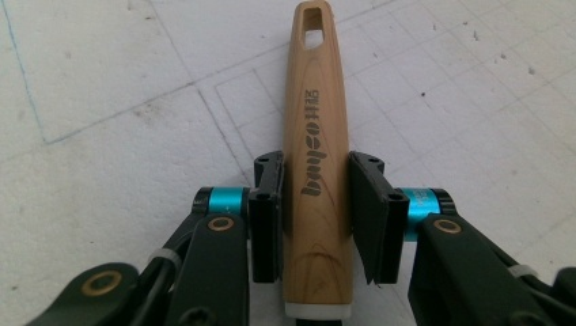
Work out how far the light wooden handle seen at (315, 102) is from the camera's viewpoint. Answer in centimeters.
Roughly 9.7 centimeters
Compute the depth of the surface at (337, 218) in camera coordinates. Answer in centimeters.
Roughly 8.3 centimeters
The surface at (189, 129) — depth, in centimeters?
Roughly 12.4 centimeters
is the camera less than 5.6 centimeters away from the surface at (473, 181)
Nope
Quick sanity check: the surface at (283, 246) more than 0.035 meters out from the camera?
Yep
